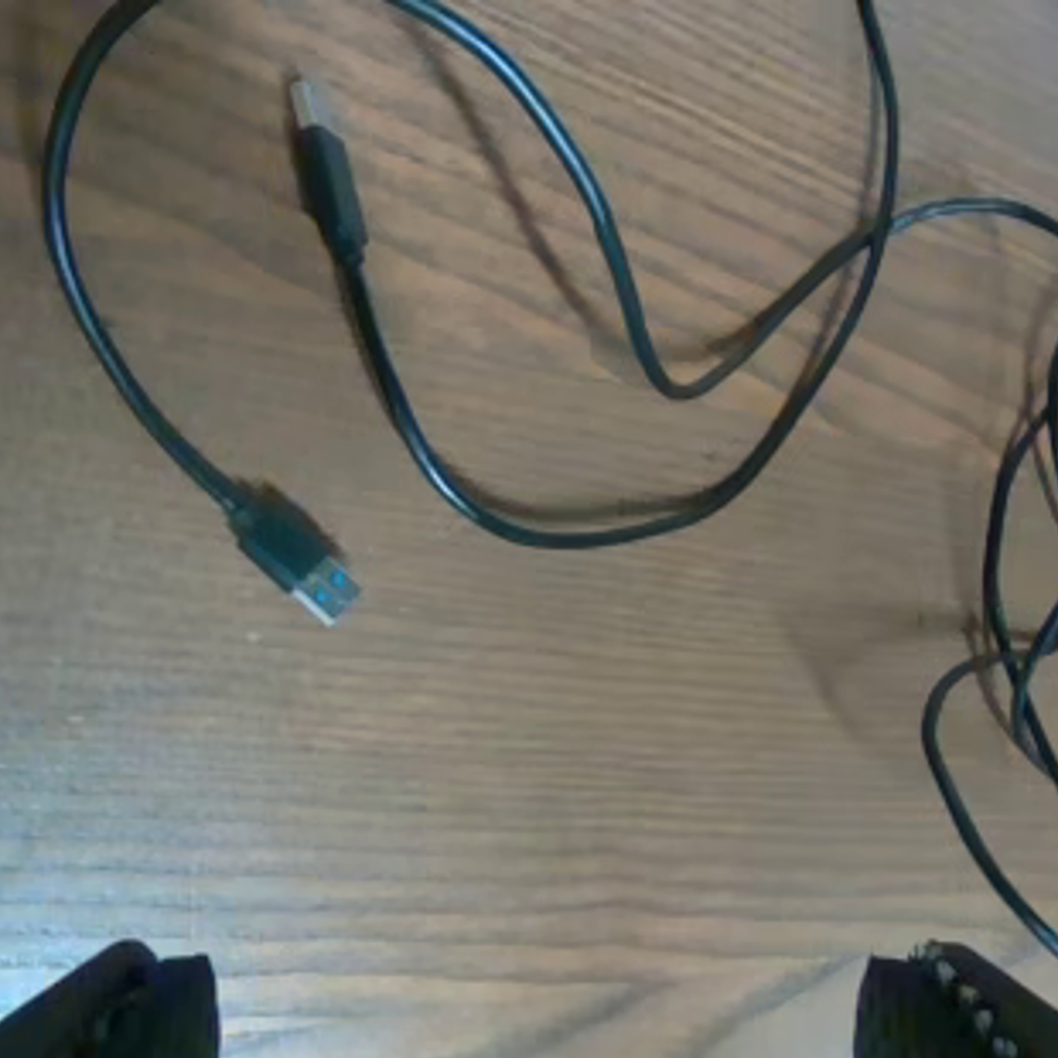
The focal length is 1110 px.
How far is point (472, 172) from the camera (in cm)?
30.5
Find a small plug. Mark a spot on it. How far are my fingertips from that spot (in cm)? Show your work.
Where the fingertips would meet: at (533, 1008), depth ≈ 9.5 cm
Small plug: at (288, 547), depth ≈ 26.8 cm
Ahead = object depth - fingertip depth = 26.8 - 9.5 = 17.3 cm
Right of the fingertips ≈ -6.1 cm
Down from the fingertips ≈ -5.0 cm
Distance = √(ahead² + right² + down²) = √(17.3² + (-6.1)² + (-5.0)²) = 19.0 cm
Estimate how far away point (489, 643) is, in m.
0.310
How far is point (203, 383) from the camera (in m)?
0.267
